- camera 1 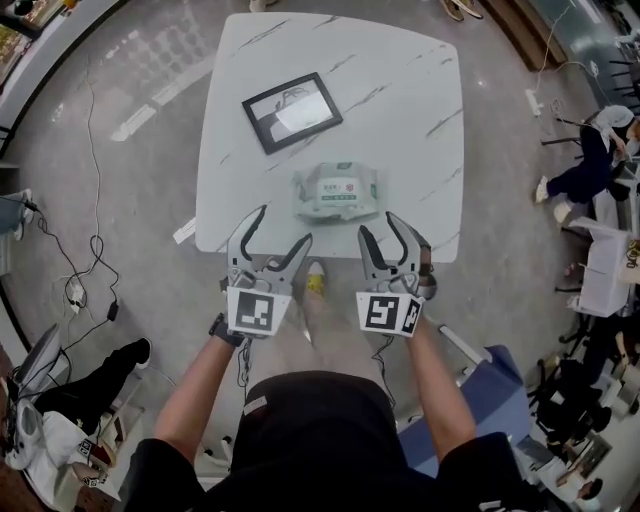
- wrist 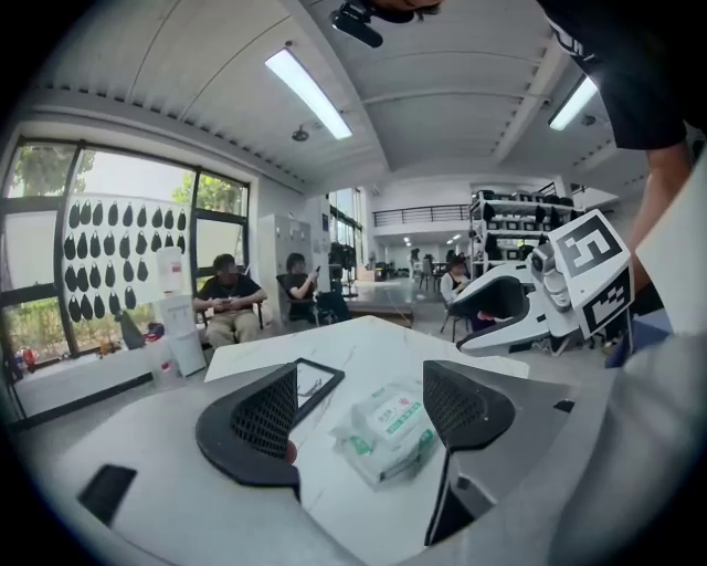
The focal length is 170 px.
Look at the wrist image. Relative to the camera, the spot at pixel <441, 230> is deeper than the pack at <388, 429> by 4.83 metres.
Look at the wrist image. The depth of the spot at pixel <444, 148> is 2.10 metres.
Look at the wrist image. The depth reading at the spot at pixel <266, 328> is 2.35 metres.
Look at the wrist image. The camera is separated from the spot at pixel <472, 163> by 2.17 metres.
